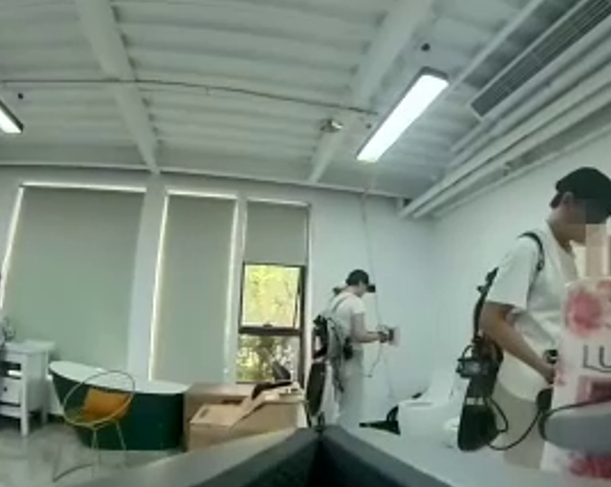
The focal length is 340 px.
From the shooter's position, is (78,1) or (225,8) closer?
(78,1)

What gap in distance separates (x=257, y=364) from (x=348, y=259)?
1.52 metres

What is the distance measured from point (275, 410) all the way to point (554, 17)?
9.576 feet

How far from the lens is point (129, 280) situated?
3.29 metres

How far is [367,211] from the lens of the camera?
390.1 cm

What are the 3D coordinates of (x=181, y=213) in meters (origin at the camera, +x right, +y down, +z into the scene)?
(-1.315, -0.326, 3.577)

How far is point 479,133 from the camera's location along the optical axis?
2563mm

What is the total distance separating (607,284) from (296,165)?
11.567 feet

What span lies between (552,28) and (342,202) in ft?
8.91

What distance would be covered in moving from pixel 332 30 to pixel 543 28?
1240 millimetres

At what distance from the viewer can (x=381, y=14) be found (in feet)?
5.67

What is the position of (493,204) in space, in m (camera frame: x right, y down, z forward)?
(1.738, -0.382, 2.954)

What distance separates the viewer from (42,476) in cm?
165.3

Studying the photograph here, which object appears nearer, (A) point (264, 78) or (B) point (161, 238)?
(A) point (264, 78)

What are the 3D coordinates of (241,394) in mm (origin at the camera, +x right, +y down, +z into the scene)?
(-521, 1203, 2576)

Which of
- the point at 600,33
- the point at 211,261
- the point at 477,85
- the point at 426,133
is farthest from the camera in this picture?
the point at 211,261

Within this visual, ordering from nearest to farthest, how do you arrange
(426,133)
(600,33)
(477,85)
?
(600,33), (477,85), (426,133)

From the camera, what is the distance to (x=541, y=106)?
1.94m

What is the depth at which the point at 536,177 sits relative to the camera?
97.12 inches

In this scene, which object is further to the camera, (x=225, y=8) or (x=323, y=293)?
(x=323, y=293)

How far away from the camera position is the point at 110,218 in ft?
11.07

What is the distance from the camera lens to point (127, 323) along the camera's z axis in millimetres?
3188

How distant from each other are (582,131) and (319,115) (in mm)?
1997
